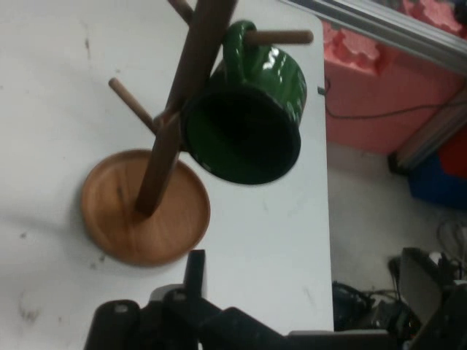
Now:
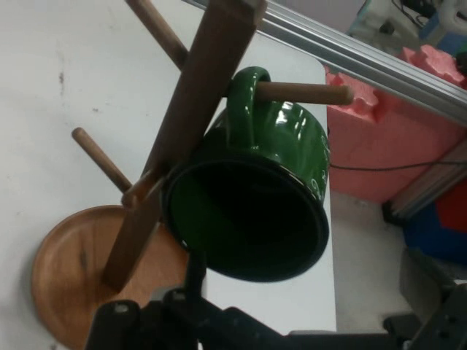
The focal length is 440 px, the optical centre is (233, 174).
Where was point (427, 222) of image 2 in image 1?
[430, 169]
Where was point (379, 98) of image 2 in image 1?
[381, 52]
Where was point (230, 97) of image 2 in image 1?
[225, 43]
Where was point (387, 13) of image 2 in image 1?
out of view
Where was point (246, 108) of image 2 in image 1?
[236, 50]
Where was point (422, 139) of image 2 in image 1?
[423, 90]
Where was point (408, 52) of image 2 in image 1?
[407, 4]
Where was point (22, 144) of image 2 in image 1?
[60, 102]
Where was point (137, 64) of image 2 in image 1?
[151, 28]
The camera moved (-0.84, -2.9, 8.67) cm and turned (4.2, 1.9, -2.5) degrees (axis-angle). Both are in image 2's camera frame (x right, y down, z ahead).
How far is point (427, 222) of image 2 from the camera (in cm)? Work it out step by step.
Match in image 1: (430, 169)
Lens distortion: small
Corrected for the turn = (430, 169) rotated by (-4.2, -1.9, 2.5) degrees = (413, 209)
Disparity in x = 413 - 427 = -14 px
Pixels from centre = 413 - 233 = 180 px
Depth = (focal length · move right - pixels from centre · move ahead) / disparity = (440 · (-0.84) - 180 · 8.67) / (-14) = (-369.6 - 1560.6) / (-14) = -1930.2 / (-14) = 137.9 cm
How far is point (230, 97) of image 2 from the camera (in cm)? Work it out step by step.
Match in image 1: (225, 43)
Lens distortion: small
Corrected for the turn = (225, 43) rotated by (-4.2, -1.9, 2.5) degrees = (216, 77)
Disparity in y = 77 - 97 = -20 px
Pixels from centre = 77 - 174 = -97 px
Depth = (focal length · move down - pixels from centre · move ahead) / disparity = (440 · (-2.9) - (-97) · 8.67) / (-20) = (-1276 - (-840.99)) / (-20) = -435.01 / (-20) = 21.8 cm
